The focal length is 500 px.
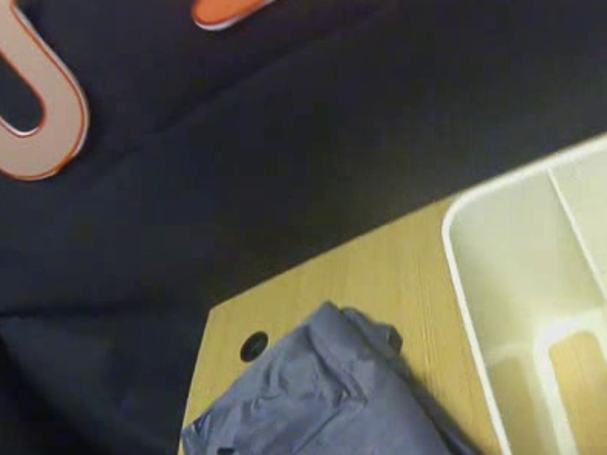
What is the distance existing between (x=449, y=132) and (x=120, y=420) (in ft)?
3.28

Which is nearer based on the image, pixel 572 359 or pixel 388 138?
pixel 572 359

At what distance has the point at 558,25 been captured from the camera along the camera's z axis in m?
0.45

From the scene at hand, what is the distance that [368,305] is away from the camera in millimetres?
595

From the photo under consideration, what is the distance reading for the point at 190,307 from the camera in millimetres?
830

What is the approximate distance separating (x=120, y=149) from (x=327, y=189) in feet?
0.96

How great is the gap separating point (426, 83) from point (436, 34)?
6.9 cm

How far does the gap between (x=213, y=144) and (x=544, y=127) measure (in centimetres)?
41.8

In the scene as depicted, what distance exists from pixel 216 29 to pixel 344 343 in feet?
1.31

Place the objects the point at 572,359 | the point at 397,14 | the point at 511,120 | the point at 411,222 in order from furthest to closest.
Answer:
the point at 411,222 → the point at 511,120 → the point at 397,14 → the point at 572,359

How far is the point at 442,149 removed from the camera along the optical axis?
1.954 ft

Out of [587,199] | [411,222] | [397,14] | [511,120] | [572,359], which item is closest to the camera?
[587,199]

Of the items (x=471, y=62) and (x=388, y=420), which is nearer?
(x=388, y=420)

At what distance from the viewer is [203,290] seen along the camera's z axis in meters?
0.80

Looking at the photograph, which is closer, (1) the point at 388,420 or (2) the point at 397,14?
(1) the point at 388,420

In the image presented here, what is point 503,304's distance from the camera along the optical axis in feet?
1.14

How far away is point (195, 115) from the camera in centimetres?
57.9

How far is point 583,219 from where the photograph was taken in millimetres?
306

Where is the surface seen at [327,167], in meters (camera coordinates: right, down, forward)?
(0.028, -0.085, 0.629)

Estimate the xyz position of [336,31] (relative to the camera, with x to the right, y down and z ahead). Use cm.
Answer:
(1.7, -23.3, 48.8)

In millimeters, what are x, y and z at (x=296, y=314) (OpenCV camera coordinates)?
(-13, 133, 671)

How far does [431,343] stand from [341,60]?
0.36 metres

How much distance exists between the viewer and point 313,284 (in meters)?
0.70
